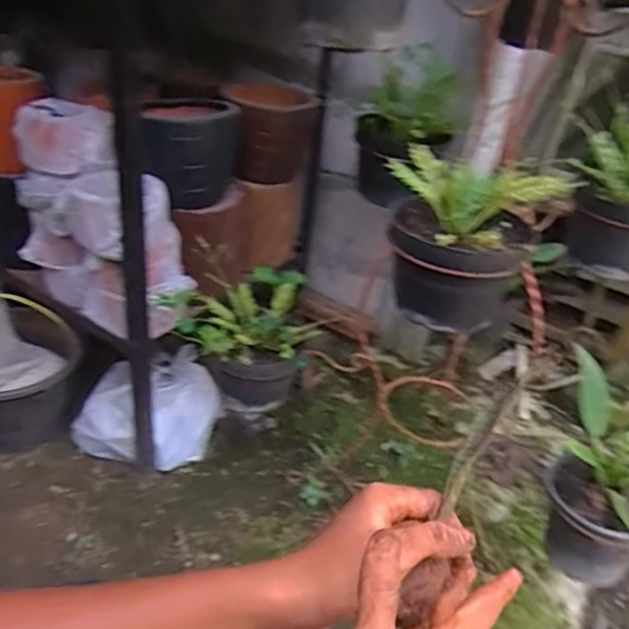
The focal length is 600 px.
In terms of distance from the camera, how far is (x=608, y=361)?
55.20 inches

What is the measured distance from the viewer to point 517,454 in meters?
1.326

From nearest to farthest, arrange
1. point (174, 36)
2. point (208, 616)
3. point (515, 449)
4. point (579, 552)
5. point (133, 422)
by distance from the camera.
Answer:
point (208, 616) → point (579, 552) → point (174, 36) → point (133, 422) → point (515, 449)

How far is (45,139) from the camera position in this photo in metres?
0.954

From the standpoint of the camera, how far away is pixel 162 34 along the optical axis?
1051mm

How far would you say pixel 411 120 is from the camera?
1.019 meters

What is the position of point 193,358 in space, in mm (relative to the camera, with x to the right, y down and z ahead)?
(-259, 95, 1284)

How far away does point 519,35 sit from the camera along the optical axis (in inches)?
35.12

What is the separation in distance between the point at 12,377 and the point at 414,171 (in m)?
0.897

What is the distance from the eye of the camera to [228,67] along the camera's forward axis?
1.173 m

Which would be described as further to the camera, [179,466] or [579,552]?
[179,466]

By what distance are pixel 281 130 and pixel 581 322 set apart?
1.018 metres

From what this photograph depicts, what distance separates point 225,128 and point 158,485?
68.7cm

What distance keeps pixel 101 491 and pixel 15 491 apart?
0.163 metres

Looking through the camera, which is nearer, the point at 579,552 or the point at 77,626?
the point at 77,626

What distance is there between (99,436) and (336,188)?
75.7cm

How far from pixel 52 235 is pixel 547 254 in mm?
967

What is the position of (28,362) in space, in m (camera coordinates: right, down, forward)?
(-0.575, 0.097, 1.203)

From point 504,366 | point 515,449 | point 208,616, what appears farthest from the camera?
point 504,366

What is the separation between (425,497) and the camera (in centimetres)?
41.4

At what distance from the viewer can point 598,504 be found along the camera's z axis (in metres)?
0.852

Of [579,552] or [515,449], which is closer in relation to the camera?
[579,552]

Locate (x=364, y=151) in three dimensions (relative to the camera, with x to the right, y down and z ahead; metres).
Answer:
(0.090, -0.292, 1.073)
